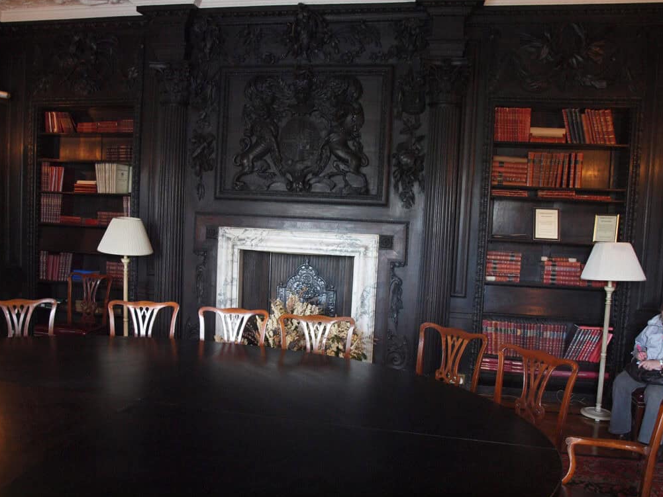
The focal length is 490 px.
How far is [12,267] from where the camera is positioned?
474 centimetres

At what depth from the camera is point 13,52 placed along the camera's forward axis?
4.64 m

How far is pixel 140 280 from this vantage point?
4448 millimetres

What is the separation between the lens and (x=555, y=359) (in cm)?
202

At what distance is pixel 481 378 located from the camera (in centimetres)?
416

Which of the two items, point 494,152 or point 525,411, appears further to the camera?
point 494,152

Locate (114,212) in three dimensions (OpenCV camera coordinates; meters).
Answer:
(-2.09, -0.34, 4.71)

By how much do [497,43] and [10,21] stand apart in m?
4.39

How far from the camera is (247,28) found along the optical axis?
4.18 meters

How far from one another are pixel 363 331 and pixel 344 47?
2364mm

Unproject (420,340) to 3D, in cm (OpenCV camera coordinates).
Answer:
(47, 49, 261)

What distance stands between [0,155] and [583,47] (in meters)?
5.24

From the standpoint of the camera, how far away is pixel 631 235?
3.81m

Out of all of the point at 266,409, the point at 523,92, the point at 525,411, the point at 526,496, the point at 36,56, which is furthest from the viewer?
the point at 36,56

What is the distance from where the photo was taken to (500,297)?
4.20 metres

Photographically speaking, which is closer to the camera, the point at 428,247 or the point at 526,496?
the point at 526,496

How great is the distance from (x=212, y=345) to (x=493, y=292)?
2.58 m

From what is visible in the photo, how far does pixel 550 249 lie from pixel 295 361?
9.02 feet

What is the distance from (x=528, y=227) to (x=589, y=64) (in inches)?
52.7

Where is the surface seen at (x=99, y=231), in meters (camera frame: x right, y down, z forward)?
(-2.30, -0.17, 4.86)

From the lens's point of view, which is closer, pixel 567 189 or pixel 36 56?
pixel 567 189

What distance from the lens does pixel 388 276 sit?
160 inches

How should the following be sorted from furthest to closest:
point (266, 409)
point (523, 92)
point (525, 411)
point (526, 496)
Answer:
point (523, 92) → point (525, 411) → point (266, 409) → point (526, 496)
